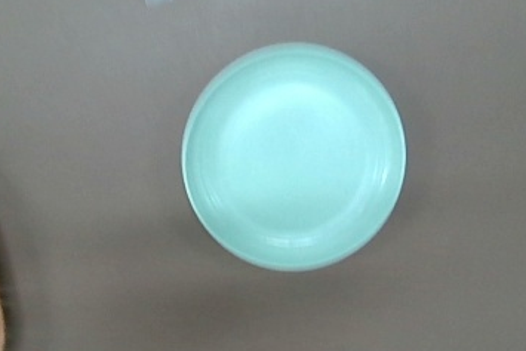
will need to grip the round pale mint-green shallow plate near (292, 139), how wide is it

19.6 cm.

